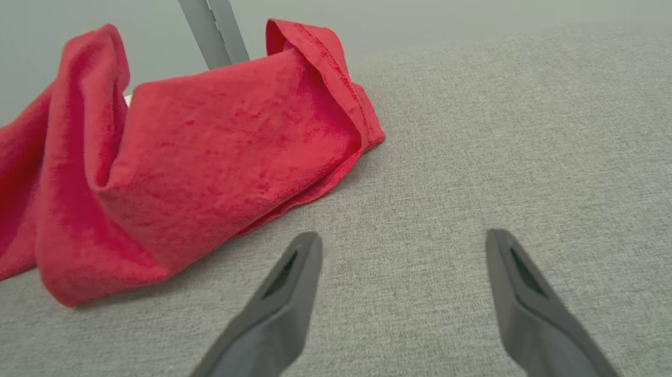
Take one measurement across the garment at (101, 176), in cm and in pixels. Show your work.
Physical size ≈ 10.2 cm
Edges: (51, 83), (157, 280)
Apparent size = sqrt((157 - 51)^2 + (280 - 83)^2) = 224 px
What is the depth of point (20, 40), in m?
0.645
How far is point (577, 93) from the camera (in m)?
0.291
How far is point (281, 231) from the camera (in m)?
0.214
